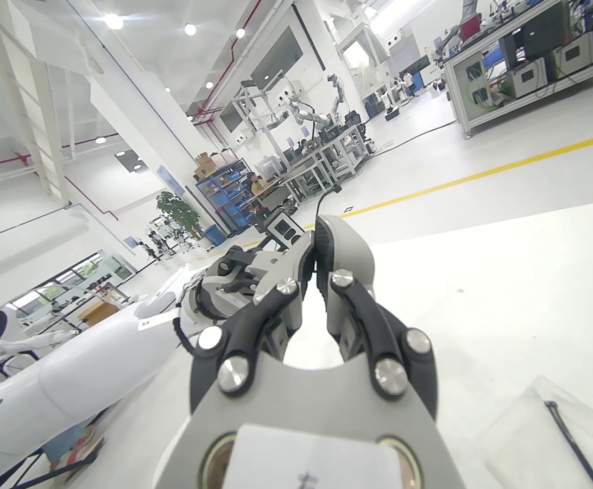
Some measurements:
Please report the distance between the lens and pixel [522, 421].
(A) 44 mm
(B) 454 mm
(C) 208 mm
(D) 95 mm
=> (C)
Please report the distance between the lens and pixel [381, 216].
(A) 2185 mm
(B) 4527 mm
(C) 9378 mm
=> (A)
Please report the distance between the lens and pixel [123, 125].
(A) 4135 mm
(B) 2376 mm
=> (A)
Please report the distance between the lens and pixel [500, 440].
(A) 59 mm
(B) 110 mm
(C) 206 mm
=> (C)
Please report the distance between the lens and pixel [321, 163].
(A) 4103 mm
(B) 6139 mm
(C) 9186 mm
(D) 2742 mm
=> (A)
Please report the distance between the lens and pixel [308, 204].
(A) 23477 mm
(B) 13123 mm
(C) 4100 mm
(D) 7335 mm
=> (C)
